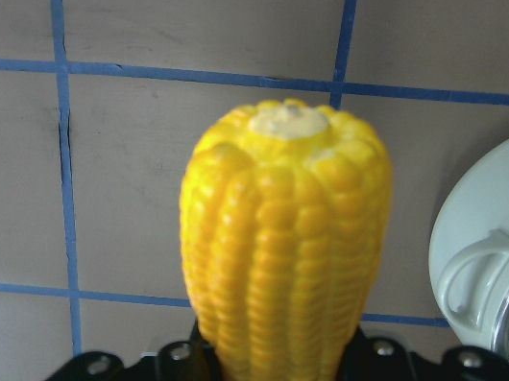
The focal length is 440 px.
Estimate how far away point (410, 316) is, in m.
0.46
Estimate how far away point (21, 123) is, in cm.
40.3
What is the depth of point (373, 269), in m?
0.11
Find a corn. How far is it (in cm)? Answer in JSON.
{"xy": [285, 194], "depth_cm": 9.4}
